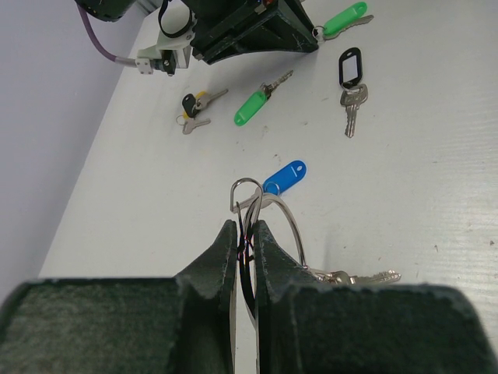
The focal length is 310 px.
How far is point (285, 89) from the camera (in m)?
0.34
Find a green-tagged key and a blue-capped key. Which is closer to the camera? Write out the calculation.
Green-tagged key: pixel (258, 99), depth ≈ 35.3 cm
Blue-capped key: pixel (291, 173), depth ≈ 28.7 cm
Compare the depths: 28.7 < 35.3
Answer: blue-capped key
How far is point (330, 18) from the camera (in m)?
0.34
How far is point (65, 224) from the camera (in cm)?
57.2
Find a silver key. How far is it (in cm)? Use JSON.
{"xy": [353, 97], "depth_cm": 27.8}
